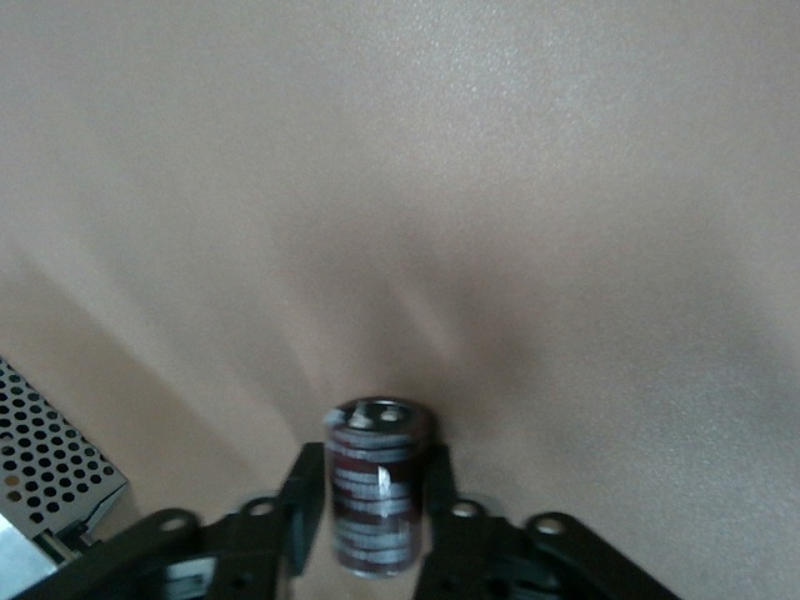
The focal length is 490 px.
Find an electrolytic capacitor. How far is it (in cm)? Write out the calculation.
Pixel: (379, 436)
Opposite edges: (380, 398), (380, 576)
Span in the image = 576 - 398 = 178 px
Physical span: about 5.1 cm
Distance = focal length * physical span / span in the image = 490 * 5.1 / 178 = 14.0 cm
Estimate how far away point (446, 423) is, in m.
0.157
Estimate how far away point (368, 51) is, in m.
0.137
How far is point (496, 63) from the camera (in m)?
0.131
